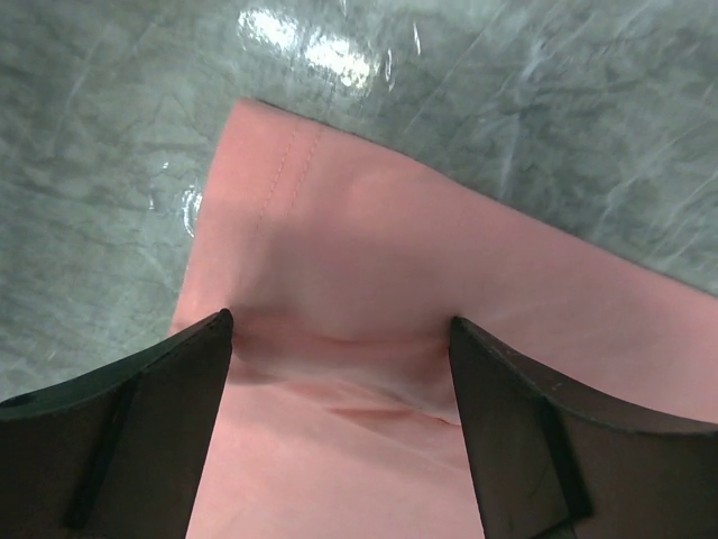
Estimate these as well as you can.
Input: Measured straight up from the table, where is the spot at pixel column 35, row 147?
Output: roughly 0 mm
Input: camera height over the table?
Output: roughly 140 mm
